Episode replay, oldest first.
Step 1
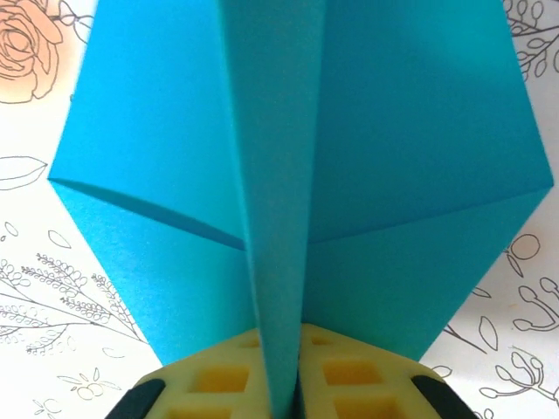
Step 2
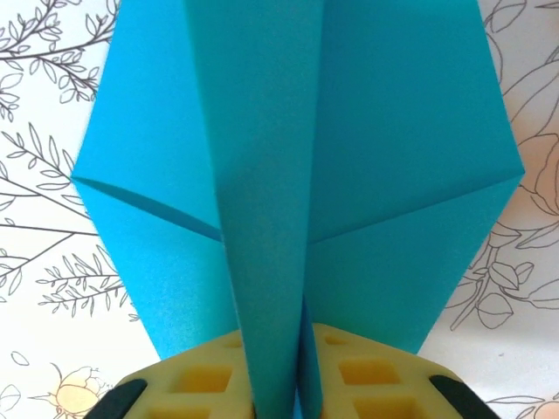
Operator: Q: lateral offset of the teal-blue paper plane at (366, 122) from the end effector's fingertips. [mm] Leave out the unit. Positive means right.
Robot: 18
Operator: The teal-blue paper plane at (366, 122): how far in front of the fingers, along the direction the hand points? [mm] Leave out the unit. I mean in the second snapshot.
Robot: 8
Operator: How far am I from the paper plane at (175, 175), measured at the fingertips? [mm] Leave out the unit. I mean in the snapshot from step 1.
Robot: 53
